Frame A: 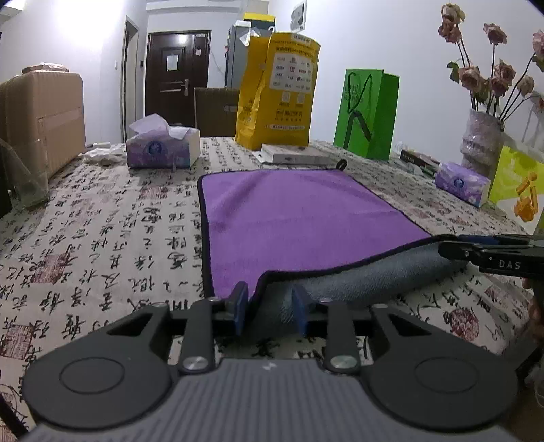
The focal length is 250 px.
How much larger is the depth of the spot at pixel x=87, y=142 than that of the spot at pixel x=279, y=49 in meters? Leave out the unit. 1.606
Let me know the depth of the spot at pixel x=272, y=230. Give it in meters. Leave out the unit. 0.270
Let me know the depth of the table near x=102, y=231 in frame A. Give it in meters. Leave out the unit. 0.241
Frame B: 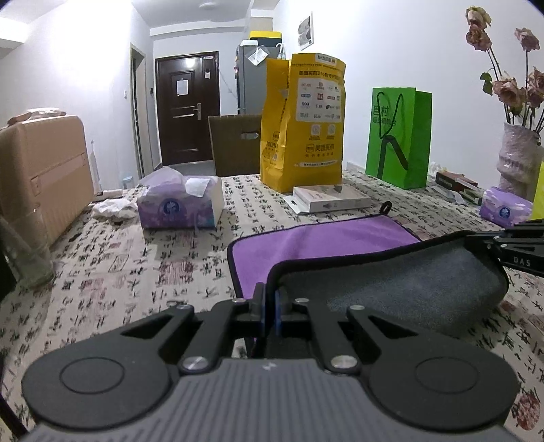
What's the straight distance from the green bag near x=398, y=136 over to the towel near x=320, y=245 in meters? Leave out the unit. 0.438
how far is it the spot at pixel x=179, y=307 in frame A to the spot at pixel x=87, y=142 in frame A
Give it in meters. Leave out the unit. 2.861
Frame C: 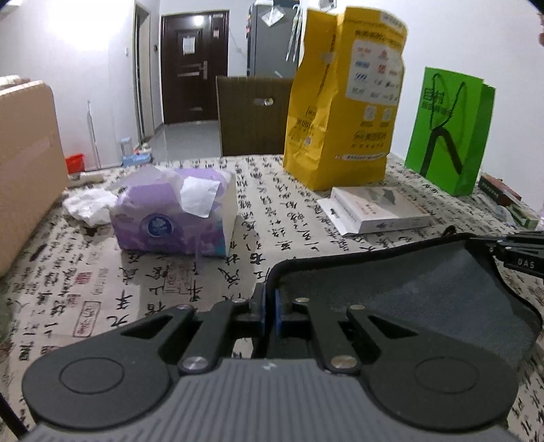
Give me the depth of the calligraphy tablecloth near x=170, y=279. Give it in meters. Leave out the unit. 0.235
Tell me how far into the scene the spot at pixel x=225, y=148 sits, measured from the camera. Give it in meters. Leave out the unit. 1.007
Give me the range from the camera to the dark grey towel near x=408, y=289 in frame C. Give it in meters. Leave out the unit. 0.209
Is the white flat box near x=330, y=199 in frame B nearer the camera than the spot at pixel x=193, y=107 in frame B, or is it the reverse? white flat box near x=330, y=199 in frame B
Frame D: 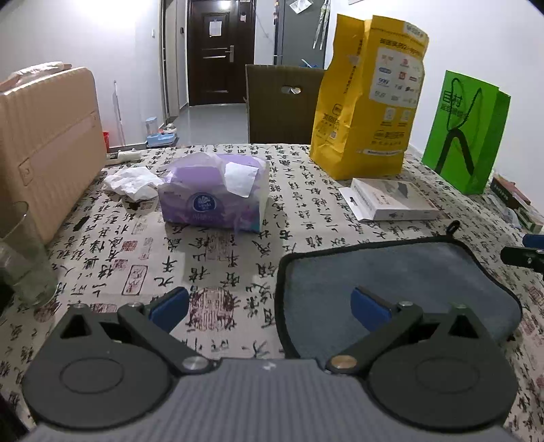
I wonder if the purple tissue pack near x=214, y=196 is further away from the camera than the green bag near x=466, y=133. No
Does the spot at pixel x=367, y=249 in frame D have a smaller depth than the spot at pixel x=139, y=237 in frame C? No
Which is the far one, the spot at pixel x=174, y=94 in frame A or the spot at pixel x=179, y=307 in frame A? spot at pixel x=174, y=94 in frame A
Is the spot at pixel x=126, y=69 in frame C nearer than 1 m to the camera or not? No
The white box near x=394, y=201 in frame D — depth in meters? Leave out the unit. 0.356
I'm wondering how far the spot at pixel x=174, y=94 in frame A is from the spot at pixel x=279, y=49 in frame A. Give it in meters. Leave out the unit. 4.235
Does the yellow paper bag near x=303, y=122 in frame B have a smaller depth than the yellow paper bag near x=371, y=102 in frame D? No
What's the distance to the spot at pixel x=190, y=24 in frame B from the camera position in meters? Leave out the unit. 3.142
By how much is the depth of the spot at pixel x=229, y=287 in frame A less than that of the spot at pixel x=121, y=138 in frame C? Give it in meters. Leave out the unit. 2.095
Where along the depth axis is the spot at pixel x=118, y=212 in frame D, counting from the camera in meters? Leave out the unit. 0.337
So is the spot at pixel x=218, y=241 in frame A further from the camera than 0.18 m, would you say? Yes
